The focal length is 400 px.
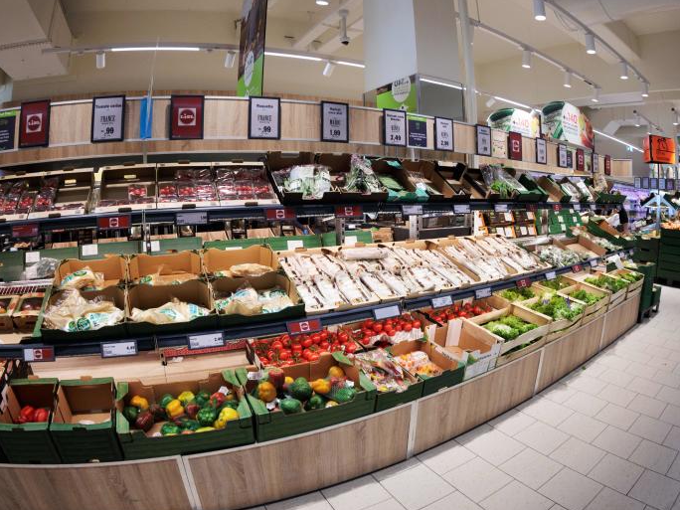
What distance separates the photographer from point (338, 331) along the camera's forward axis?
3442 mm

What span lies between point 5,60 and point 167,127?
7.17m

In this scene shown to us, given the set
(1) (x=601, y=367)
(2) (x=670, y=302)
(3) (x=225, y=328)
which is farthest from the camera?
(2) (x=670, y=302)

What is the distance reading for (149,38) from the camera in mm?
8885

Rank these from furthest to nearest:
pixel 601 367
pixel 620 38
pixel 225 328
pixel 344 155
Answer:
pixel 620 38, pixel 601 367, pixel 344 155, pixel 225 328

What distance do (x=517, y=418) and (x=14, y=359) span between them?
351 cm

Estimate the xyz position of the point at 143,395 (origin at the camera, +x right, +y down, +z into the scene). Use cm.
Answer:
(-116, 82, 246)

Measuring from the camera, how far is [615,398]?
3.76 metres

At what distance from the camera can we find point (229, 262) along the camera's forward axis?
2.82 metres

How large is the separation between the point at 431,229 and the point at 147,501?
3.80 m

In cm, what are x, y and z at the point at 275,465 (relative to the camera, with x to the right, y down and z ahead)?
(-36, 119, 236)

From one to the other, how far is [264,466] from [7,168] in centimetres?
872

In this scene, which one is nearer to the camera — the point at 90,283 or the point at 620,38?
the point at 90,283

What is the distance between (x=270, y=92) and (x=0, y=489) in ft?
32.0

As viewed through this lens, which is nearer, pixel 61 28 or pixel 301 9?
pixel 61 28

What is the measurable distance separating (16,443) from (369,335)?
90.7 inches

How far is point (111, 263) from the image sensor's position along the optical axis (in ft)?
8.75

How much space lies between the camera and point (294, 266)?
2908 millimetres

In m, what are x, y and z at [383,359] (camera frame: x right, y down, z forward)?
(0.31, 0.73, 2.91)

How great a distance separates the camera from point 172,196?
2763mm

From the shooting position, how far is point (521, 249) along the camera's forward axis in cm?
421

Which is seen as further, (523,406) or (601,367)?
(601,367)

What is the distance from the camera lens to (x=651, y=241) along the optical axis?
8902 mm
